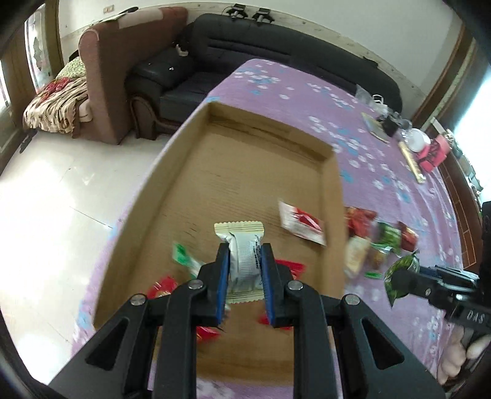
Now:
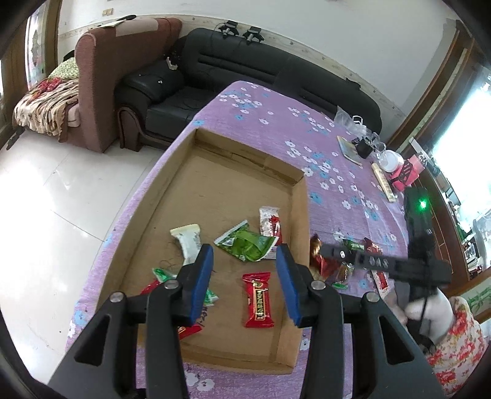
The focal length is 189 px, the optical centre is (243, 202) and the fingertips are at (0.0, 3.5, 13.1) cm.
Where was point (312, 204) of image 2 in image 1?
[343, 183]
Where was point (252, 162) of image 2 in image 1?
[275, 137]
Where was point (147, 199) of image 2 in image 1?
[153, 182]
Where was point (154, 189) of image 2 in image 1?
[162, 171]
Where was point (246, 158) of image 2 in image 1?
[267, 132]
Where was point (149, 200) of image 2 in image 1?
[156, 184]
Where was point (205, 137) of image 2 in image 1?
[220, 111]
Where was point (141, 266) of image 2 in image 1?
[150, 260]
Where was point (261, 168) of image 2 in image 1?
[285, 143]
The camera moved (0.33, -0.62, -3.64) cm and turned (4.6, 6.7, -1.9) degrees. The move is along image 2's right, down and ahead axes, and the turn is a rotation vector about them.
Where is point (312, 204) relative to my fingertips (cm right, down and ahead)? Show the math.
In image 1: (343, 183)
Lens distortion: too large to triangulate
Estimated depth ≈ 33.5 cm
Right of the camera ≈ 12.8 cm
Down from the camera ≈ 0.4 cm
From the fingertips = (right, down, depth) - fingertips = (12.8, 0.4, 33.5) - (0.0, 3.5, 13.1) = (12.8, -3.1, 20.4) cm
Between the fingers? no
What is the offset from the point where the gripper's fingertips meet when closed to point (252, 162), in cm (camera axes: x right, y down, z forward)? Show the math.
In image 1: (275, 137)
Lens distortion: small
With the camera's turn undone = (275, 137) rotated by (-4.6, -6.7, 1.9) degrees = (254, 155)
Disparity in y = 155 - 162 = -7 px, too small to triangulate
Estimated depth ≈ 31.9 cm
Right of the camera = (x - centre x) × depth / focal length = (252 - 243) × 31.9 / 189 = 1.5 cm
Down from the camera = (y - centre y) × depth / focal length = (162 - 202) × 31.9 / 189 = -6.8 cm
From the fingertips = (right, down, depth) - fingertips = (1.5, -6.8, 31.9) - (0.0, 3.5, 13.1) = (1.5, -10.3, 18.8) cm
Between the fingers? no
